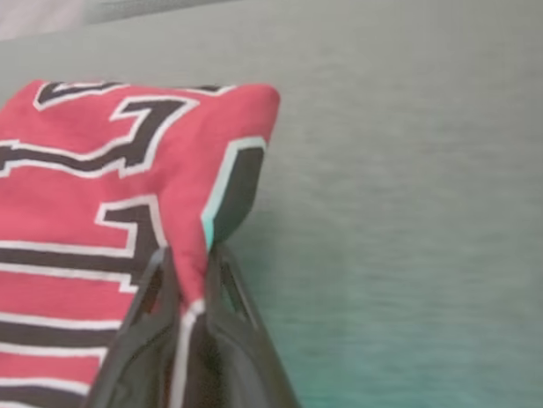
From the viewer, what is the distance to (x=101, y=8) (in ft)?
1.569

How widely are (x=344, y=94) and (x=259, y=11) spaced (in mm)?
122

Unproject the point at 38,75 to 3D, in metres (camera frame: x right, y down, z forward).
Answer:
(-0.143, -0.080, 0.251)

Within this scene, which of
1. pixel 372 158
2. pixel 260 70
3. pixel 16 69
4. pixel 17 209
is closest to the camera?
pixel 17 209

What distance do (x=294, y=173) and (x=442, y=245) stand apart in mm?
56

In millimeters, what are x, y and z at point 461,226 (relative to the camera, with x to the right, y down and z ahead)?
(59, 8, 150)

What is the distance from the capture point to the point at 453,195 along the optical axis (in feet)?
0.523

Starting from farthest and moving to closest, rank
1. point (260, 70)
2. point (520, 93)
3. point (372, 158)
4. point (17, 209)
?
point (260, 70)
point (520, 93)
point (372, 158)
point (17, 209)

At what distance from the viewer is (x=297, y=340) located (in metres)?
0.126

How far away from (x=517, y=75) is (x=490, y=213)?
8.5 centimetres

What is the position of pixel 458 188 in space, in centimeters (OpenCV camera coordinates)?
(6.2, -0.5, 16.2)

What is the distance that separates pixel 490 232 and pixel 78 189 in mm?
126

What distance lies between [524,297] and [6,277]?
0.143 m

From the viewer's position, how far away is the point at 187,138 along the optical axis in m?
0.111

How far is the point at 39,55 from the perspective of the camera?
27.9 centimetres

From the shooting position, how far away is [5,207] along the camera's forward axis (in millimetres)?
115

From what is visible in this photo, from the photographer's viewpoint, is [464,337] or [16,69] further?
[16,69]

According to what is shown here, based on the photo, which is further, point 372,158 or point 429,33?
point 429,33

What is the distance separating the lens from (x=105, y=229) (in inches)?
4.23

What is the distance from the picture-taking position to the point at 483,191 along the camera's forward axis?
0.160m

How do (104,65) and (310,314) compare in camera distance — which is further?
(104,65)

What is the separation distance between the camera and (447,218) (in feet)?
0.502

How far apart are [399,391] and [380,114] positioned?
0.114 metres
